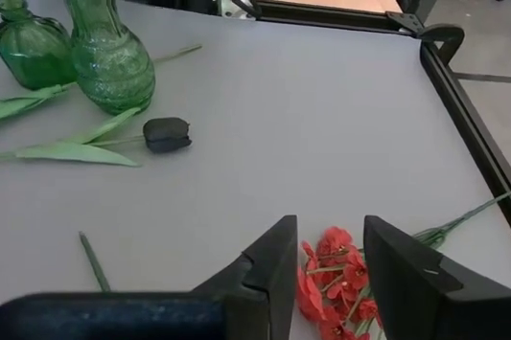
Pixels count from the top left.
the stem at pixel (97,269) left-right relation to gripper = left
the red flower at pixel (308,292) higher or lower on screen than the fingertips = lower
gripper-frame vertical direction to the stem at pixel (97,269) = down
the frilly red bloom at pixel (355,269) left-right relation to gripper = right
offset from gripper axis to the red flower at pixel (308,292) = 0 inches left; 4 inches down
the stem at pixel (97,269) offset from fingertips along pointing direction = 4 inches
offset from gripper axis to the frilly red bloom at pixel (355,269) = 1 inch right; 4 inches down
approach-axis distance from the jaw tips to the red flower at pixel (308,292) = 4 inches
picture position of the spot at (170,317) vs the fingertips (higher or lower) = lower
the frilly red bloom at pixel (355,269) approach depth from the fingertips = 5 inches
